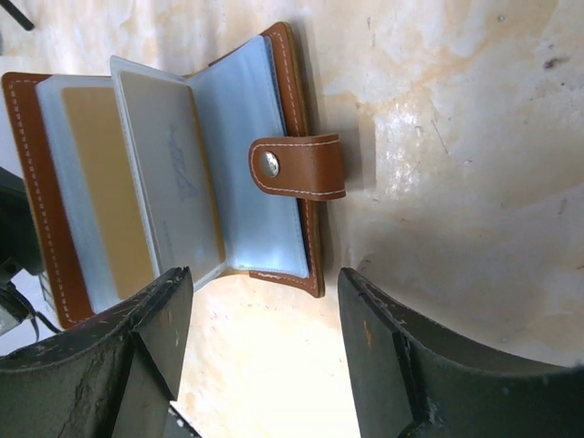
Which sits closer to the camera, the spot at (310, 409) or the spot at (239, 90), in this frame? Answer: spot at (239, 90)
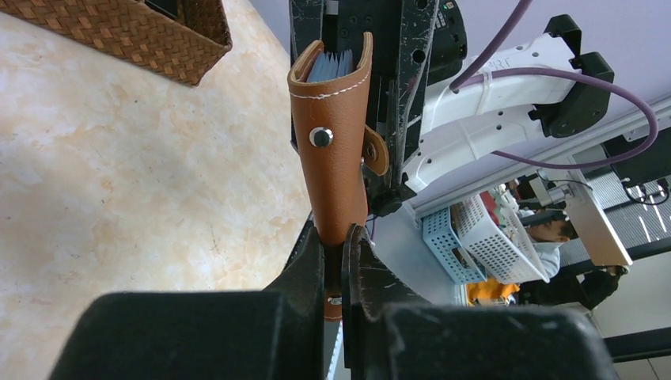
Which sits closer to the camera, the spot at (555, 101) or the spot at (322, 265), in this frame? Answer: spot at (322, 265)
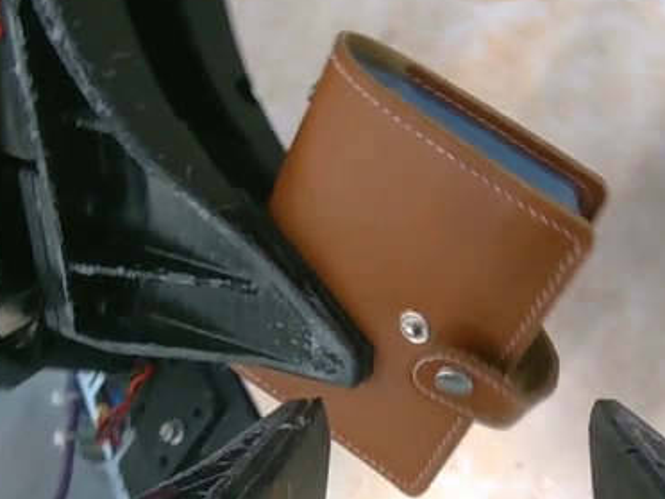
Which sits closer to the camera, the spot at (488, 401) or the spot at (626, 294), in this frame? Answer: spot at (488, 401)
